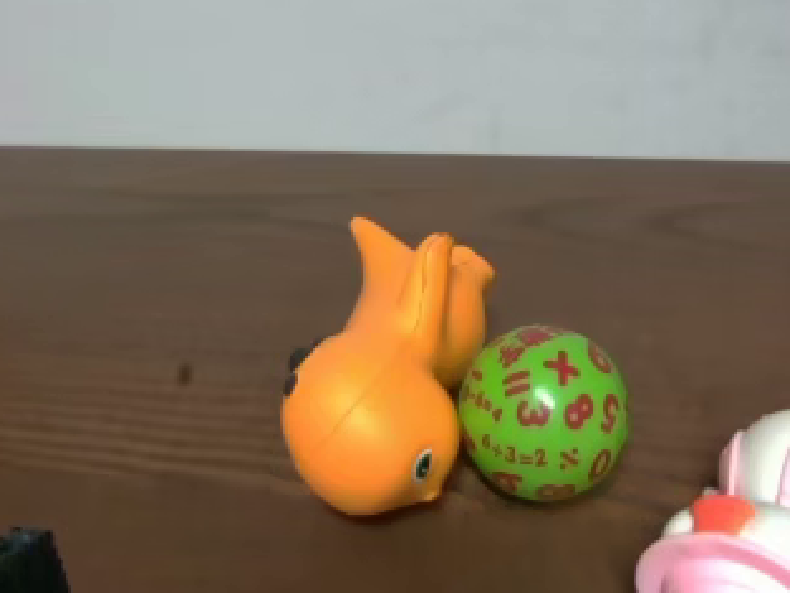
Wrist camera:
Determine whether the green ball at 541,392 is narrower than 0.089 meters. Write 1 for yes and 0 for no.
=> 1
The orange toy at 367,412 is how far from the camera?
=> 0.295 meters
Need to know the nearer one: the pink-and-white toy at 730,576 or the green ball at 541,392.
=> the pink-and-white toy
